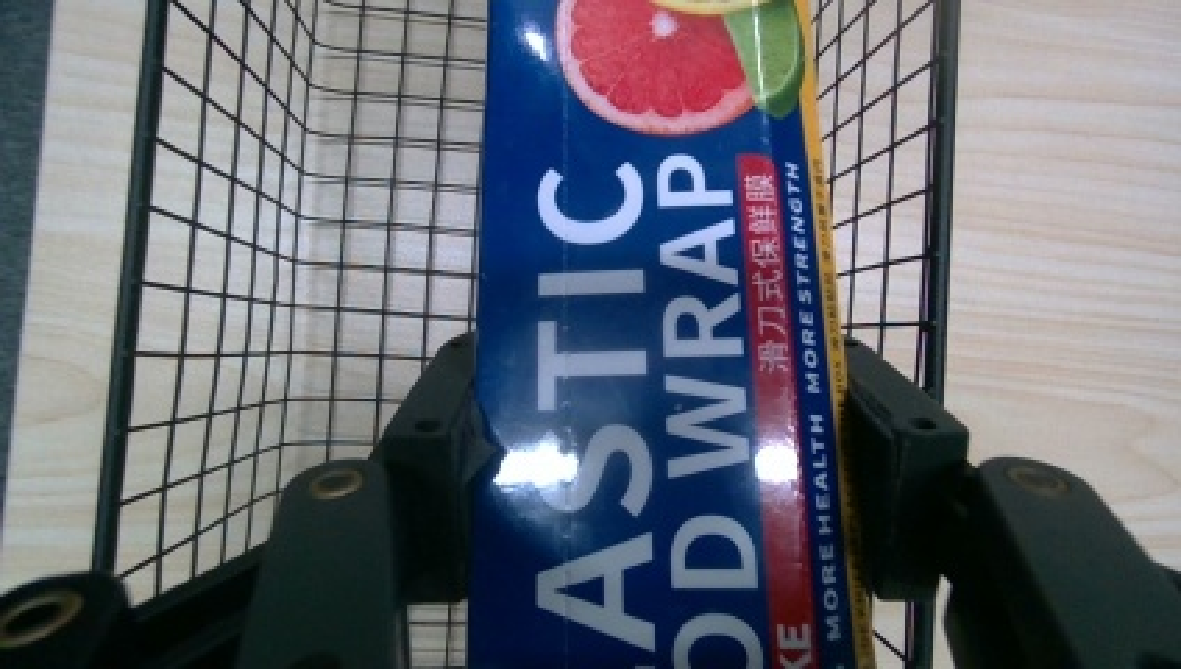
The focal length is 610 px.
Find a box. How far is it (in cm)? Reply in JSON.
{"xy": [667, 528], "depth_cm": 7.5}
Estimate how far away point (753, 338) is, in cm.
8.0
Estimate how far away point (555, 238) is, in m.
0.084
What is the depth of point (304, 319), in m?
0.178
